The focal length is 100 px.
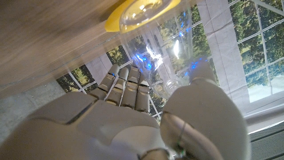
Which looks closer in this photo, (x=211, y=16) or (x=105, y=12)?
(x=105, y=12)

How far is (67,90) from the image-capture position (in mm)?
665

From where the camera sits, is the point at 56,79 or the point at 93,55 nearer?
the point at 93,55

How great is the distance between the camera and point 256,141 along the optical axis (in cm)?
109.1

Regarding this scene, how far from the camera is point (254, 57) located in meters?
0.588

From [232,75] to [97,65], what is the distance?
838mm

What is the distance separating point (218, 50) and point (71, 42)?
2.325 ft

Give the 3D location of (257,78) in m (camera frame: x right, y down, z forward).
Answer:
(0.708, -0.029, 0.618)

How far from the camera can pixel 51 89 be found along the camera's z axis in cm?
59.7

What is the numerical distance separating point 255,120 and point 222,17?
67.0 centimetres

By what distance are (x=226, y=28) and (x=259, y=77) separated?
1.193ft

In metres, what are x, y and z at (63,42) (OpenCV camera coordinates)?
(-0.155, -0.073, 0.191)

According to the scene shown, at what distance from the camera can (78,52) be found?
0.306 m

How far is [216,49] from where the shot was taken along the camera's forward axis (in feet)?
1.908

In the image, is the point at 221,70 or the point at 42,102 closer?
the point at 42,102

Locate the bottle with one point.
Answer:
[155,40]

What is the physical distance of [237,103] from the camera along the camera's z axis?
667 millimetres

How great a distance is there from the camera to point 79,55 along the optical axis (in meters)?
0.351

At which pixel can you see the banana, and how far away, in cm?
[114,21], 16.3 cm
